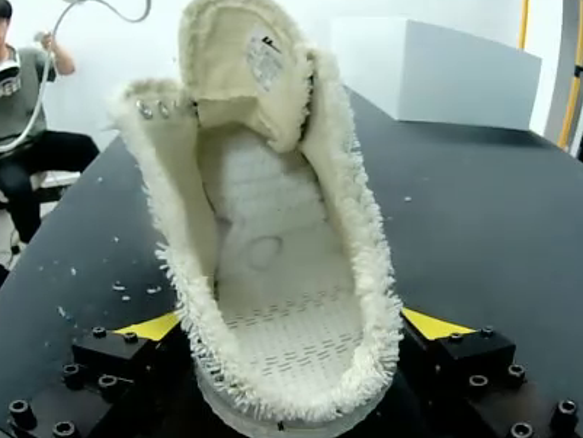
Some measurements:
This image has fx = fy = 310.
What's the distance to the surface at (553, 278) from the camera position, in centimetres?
~14.4 centimetres
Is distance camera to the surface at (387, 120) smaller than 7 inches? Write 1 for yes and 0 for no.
0
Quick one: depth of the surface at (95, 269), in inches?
~6.0 inches
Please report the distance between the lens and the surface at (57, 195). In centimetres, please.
~151.9 centimetres
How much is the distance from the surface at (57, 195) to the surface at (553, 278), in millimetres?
~2144 millimetres
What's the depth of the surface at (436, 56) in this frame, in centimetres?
~33.8 centimetres
